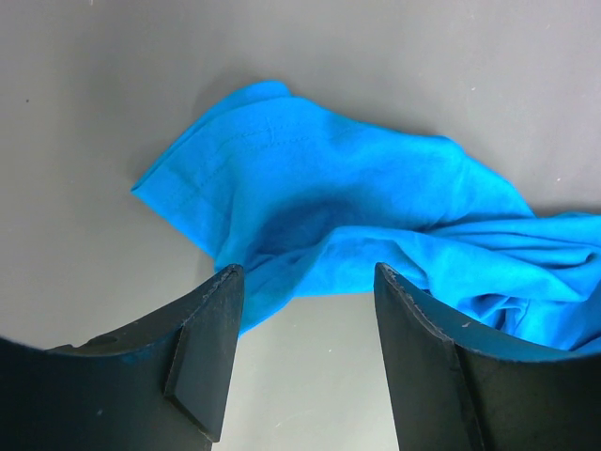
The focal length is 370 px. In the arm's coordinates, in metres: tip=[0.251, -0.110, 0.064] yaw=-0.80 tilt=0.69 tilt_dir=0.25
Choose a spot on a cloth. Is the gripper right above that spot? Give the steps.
Cloth: pixel (305, 194)
Spot straight below the gripper: (277, 242)
Offset right in the picture ≈ 0.010 m
Offset up in the picture ≈ 0.026 m
Picture right, in the arm's axes = (cos(yaw), sin(yaw)) = (cos(-0.80), sin(-0.80)) = (0.697, -0.717)
Picture up, in the arm's axes = (-sin(yaw), cos(yaw)) = (0.717, 0.697)
Move = offset right × picture right + offset up × picture up = 0.010 × (0.697, -0.717) + 0.026 × (0.717, 0.697) = (0.026, 0.011) m
Target = tip + move = (0.251, -0.110) + (0.026, 0.011) = (0.277, -0.099) m
Distance to move = √(0.026² + 0.011²) = 0.028 m
Lined up (within 0.02 m)? 0.028 ≥ 0.02, so no
